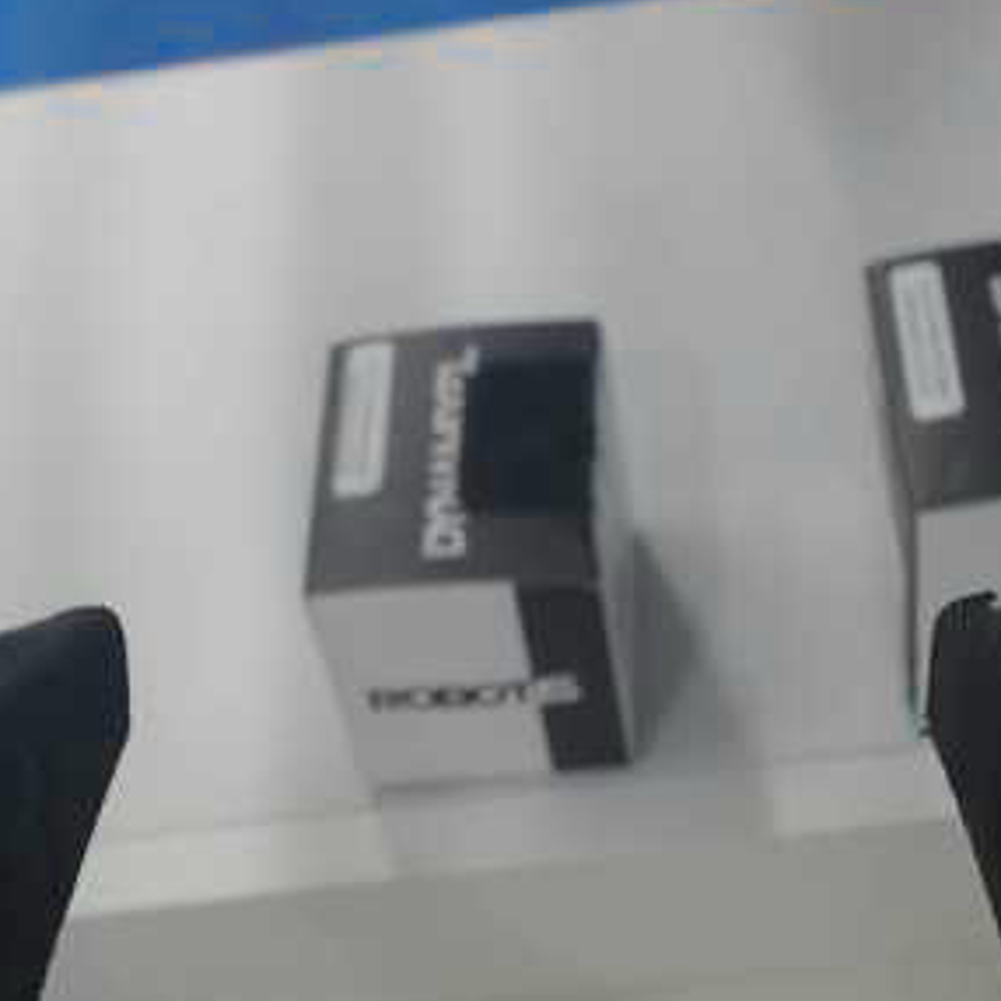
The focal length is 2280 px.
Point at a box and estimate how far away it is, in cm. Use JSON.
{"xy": [474, 540], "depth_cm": 35.7}
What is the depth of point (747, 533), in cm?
41.9
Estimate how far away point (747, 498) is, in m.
0.424
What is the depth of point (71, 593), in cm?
43.6
